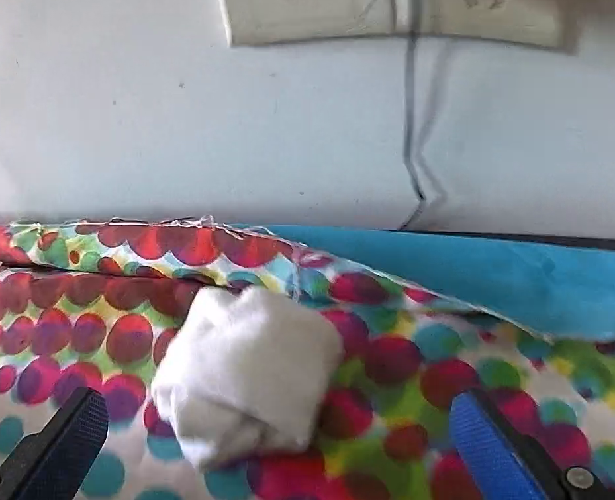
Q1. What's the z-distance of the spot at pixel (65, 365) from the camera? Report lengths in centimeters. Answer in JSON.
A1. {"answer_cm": 19.1}

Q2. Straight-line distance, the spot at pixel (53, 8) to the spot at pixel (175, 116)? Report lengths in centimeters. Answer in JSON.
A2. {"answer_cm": 10.9}

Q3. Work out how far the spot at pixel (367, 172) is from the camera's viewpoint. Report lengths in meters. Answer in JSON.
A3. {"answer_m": 0.226}

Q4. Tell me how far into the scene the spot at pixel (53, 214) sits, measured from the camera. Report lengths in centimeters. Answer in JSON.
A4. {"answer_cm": 29.3}

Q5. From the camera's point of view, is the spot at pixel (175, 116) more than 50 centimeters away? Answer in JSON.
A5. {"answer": false}

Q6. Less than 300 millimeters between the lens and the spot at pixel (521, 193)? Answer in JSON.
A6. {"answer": true}

